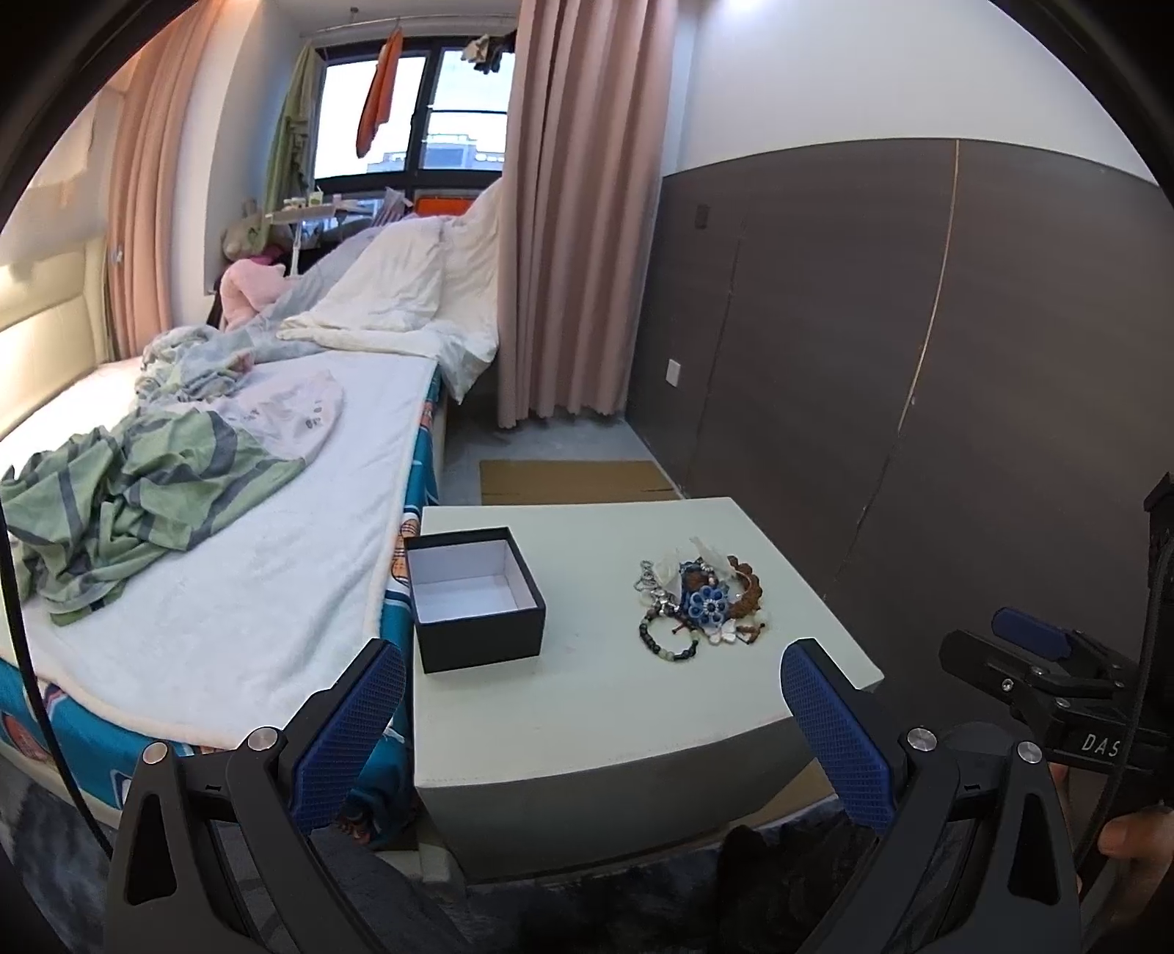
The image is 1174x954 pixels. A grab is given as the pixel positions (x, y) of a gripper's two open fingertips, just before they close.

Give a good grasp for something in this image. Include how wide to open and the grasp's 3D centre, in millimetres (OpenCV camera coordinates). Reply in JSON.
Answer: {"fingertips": [[497, 599], [542, 580]], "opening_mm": 50, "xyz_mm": [-64, 72, 405]}

